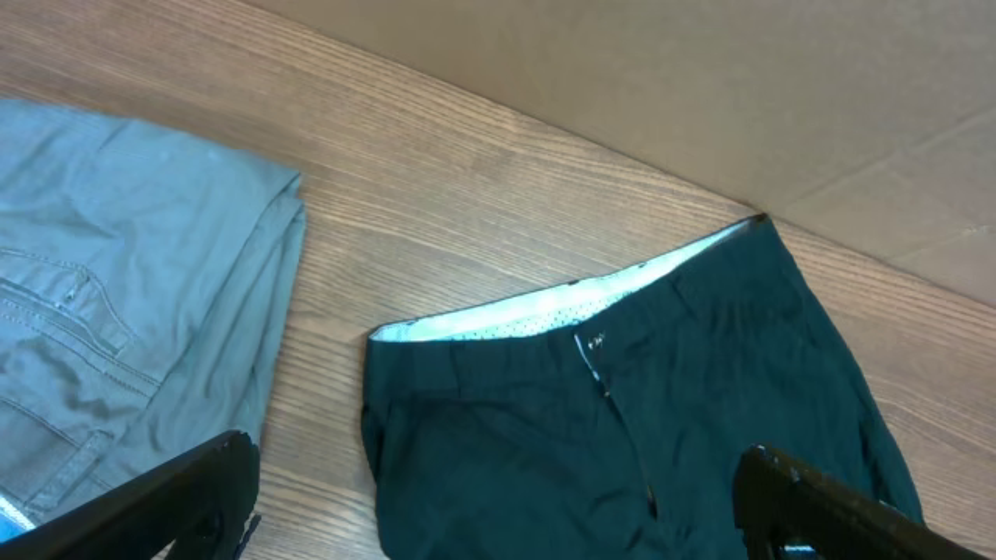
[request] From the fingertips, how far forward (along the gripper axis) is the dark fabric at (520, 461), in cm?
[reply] 23.7 centimeters.
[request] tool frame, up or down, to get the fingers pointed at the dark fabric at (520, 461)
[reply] Down.
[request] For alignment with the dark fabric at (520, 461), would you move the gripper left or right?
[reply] Right.
